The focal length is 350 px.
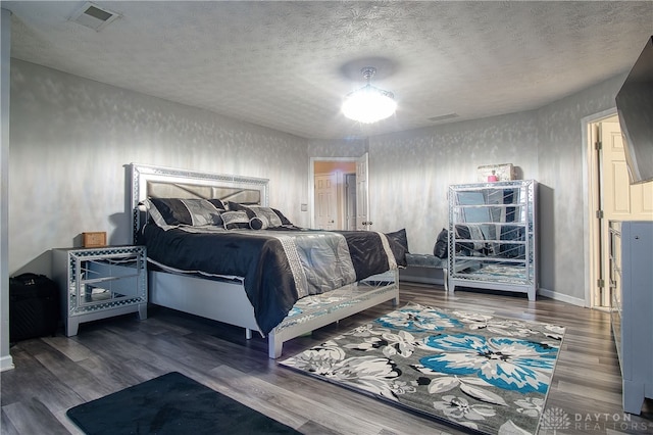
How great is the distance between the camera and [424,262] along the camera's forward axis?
524 centimetres

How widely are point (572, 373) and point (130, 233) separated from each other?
4262 millimetres

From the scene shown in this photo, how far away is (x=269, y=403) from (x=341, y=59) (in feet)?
9.27

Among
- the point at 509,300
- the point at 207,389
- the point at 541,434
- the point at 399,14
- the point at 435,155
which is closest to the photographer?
the point at 541,434

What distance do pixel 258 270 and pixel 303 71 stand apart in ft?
6.87

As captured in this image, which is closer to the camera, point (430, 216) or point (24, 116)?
point (24, 116)

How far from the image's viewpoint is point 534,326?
3.25m

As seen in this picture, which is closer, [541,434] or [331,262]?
[541,434]

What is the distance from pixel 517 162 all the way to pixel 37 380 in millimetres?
5617

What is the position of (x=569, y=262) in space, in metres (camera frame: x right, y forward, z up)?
(2.95, 4.27, -0.55)

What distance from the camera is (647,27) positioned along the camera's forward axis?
8.77ft

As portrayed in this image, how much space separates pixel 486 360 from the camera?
2.44 m

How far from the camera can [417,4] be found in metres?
2.40

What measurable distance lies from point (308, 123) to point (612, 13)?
3.69m

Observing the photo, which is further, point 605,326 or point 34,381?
point 605,326

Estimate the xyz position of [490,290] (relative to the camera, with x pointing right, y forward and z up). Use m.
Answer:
(2.27, 4.88, -1.01)

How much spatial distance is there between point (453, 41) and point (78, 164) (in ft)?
12.4

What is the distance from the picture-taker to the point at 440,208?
5.62 meters

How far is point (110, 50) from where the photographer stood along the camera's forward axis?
10.0 ft

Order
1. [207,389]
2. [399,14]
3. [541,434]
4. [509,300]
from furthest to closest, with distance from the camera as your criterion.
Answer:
[509,300] → [399,14] → [207,389] → [541,434]

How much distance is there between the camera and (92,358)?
2.54 m

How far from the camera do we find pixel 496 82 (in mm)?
3826

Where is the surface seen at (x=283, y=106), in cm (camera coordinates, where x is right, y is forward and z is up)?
(-57, 461, 145)
